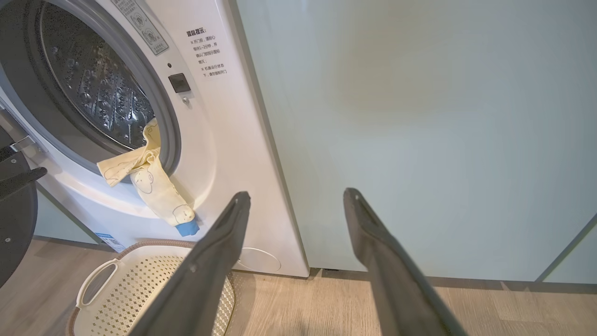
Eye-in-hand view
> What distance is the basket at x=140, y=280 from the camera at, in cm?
56.3
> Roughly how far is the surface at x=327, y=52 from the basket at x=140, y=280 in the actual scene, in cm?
67.9
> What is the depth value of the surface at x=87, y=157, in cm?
43.7
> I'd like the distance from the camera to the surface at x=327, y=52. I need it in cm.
21.5
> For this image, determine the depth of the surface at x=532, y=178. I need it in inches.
10.3
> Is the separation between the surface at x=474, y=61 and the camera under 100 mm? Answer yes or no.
No
